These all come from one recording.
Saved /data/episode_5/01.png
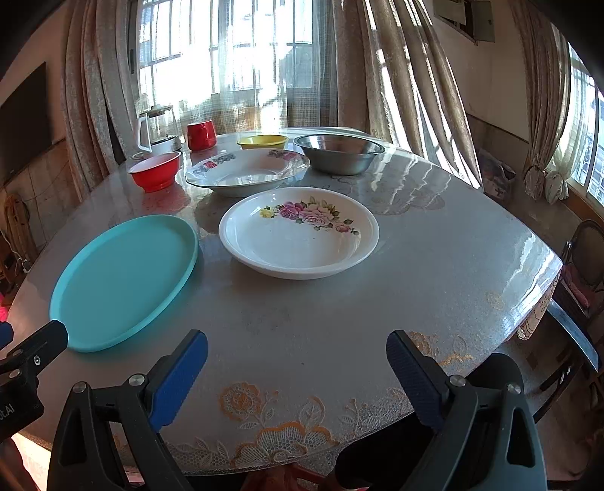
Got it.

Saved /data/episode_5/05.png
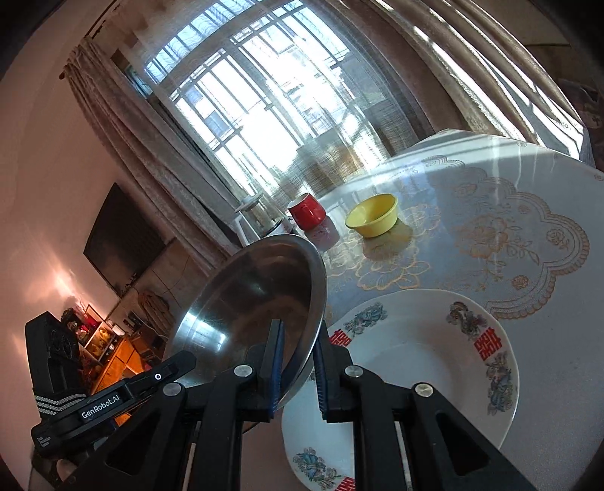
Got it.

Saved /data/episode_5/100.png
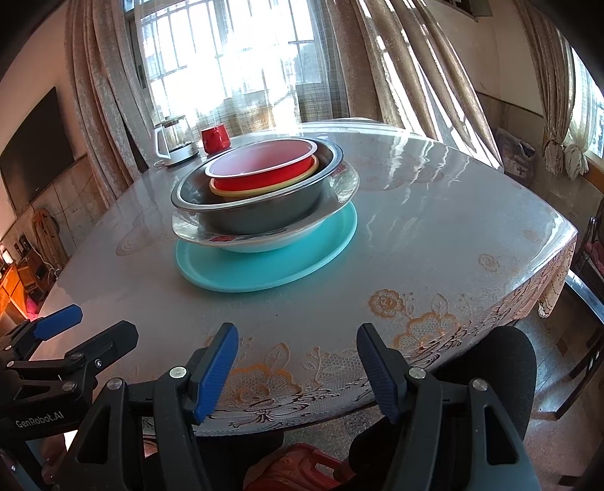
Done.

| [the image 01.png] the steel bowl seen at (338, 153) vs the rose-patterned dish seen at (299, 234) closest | rose-patterned dish |
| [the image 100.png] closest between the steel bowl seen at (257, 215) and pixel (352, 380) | pixel (352, 380) |
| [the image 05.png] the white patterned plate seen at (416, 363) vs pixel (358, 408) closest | pixel (358, 408) |
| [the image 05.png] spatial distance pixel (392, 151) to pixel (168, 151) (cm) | 109.2 |
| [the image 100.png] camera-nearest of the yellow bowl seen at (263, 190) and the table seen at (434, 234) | yellow bowl |
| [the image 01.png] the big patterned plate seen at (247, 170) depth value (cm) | 38.5 |
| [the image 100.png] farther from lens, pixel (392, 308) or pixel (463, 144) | pixel (463, 144) |
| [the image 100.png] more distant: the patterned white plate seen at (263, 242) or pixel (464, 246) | pixel (464, 246) |
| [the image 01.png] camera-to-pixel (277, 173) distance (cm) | 36.8 |
